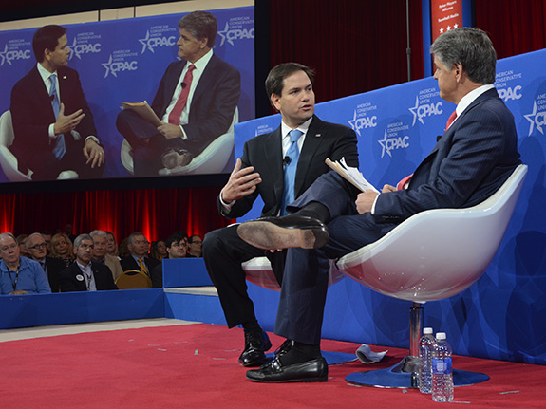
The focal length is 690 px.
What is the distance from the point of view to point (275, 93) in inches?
105

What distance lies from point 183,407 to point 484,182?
1003mm

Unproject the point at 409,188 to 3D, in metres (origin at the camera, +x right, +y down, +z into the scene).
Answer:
(0.40, -0.05, 2.04)

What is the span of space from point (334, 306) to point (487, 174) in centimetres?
149

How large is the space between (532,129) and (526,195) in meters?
0.23

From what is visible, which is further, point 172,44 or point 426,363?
point 172,44

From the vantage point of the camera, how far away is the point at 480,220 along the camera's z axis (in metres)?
1.82

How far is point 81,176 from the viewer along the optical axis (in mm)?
8077

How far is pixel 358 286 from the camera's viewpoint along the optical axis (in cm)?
308

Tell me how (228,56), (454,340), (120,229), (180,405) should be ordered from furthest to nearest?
1. (120,229)
2. (228,56)
3. (454,340)
4. (180,405)

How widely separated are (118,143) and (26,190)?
4.07ft

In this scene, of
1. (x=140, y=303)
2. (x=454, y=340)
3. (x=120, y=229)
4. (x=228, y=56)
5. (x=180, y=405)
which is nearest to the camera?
(x=180, y=405)

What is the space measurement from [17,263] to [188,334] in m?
1.77

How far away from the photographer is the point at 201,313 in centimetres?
431

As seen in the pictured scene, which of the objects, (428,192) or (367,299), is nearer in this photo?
(428,192)

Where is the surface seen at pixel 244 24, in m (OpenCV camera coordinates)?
(-0.33, -2.07, 7.92)

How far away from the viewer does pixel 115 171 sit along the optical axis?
317 inches

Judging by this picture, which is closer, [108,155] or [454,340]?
[454,340]

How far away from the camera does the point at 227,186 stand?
2484mm

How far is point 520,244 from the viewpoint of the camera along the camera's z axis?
2.41m

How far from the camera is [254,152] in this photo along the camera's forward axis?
2.71 metres

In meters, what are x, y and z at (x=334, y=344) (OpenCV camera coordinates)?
(0.28, 0.63, 3.08)

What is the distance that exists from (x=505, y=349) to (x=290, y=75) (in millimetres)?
1271
